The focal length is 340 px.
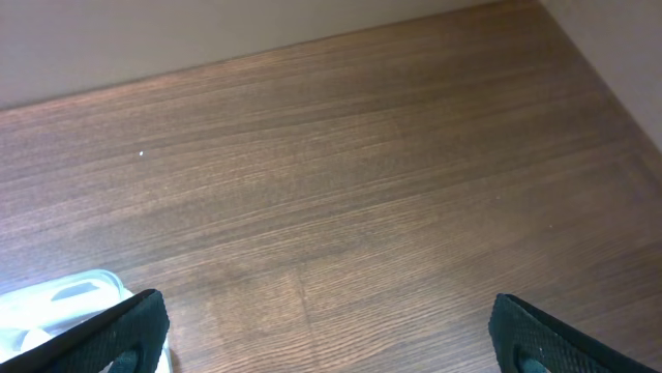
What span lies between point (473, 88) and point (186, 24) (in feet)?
1.212

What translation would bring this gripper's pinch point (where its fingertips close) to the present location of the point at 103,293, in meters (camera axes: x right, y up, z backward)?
(-0.175, -0.050, -0.165)

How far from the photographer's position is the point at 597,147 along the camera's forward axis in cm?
42.9

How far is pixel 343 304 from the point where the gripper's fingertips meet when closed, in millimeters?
254

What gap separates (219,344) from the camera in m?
0.313

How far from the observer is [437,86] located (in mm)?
451

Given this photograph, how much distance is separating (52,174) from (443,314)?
0.445 m

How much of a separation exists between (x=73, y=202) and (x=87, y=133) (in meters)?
0.086

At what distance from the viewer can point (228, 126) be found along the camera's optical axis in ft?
1.328

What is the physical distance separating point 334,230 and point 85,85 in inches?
13.78

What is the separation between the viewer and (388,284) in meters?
0.345

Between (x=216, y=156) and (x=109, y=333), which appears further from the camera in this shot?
(x=216, y=156)

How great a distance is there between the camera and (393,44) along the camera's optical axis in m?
0.475

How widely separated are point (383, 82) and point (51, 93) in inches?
16.14

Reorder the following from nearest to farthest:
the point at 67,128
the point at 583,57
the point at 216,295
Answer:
1. the point at 216,295
2. the point at 67,128
3. the point at 583,57

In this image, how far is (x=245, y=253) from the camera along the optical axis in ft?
1.141

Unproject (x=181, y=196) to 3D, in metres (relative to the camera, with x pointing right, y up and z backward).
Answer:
(-0.161, -0.012, -0.367)

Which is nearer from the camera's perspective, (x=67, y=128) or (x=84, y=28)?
(x=84, y=28)

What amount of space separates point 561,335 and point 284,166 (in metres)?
0.340

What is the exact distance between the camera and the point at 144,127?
0.396 m

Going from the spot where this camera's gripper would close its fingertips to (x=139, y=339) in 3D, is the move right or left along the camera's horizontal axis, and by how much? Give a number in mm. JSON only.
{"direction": "left", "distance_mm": 46}

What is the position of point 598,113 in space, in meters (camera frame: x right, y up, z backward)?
(0.368, 0.097, -0.452)

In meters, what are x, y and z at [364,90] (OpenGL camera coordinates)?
(0.048, 0.124, -0.440)

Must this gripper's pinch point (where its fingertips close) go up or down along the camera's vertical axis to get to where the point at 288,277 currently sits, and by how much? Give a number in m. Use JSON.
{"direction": "down", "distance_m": 0.058}

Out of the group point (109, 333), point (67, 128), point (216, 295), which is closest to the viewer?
point (109, 333)

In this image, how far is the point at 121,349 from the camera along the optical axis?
0.247 ft

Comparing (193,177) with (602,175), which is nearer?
(193,177)
